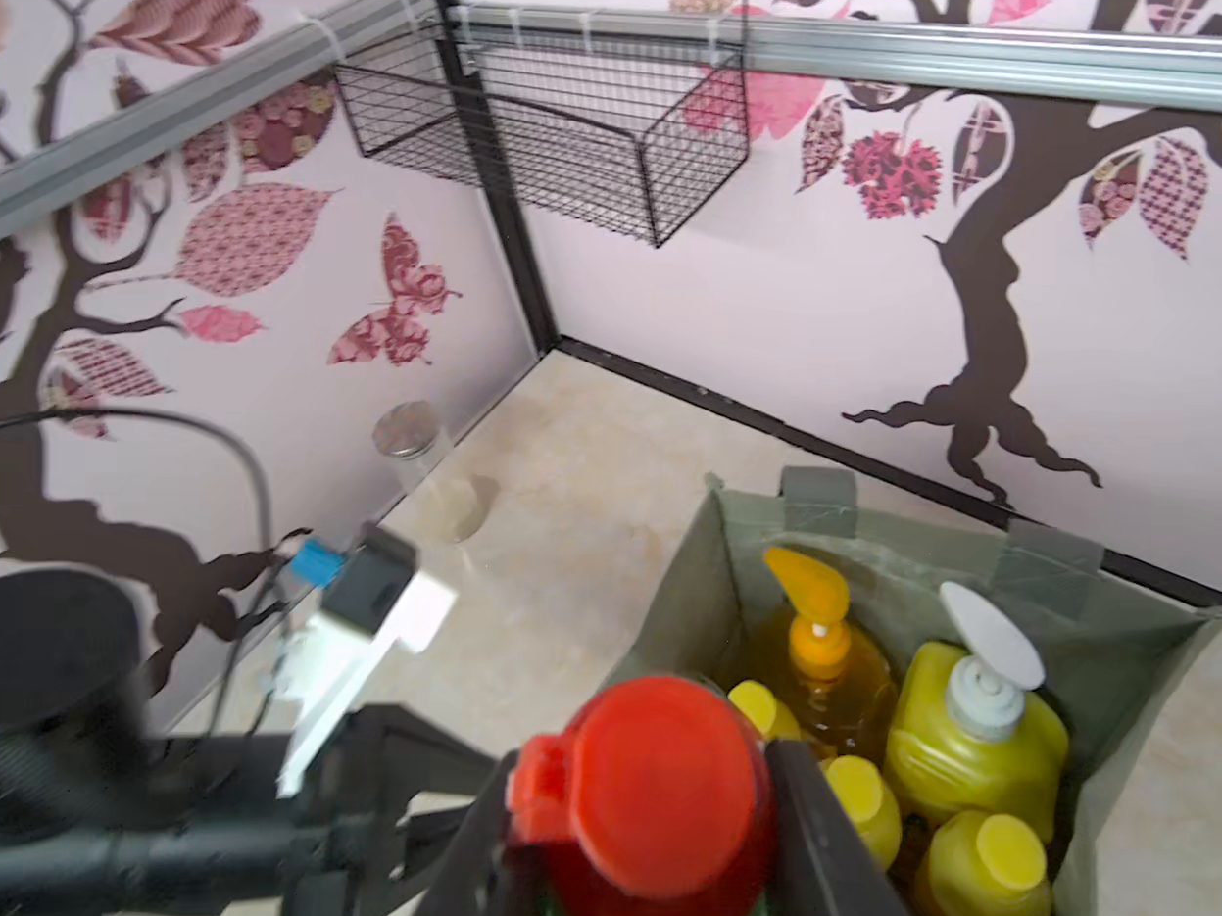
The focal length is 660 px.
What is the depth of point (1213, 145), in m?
0.430
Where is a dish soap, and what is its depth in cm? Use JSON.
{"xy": [978, 741], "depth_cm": 34.5}
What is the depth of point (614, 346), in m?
0.931
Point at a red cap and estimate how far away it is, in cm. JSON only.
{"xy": [645, 797], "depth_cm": 7.3}
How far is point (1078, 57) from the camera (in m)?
0.411
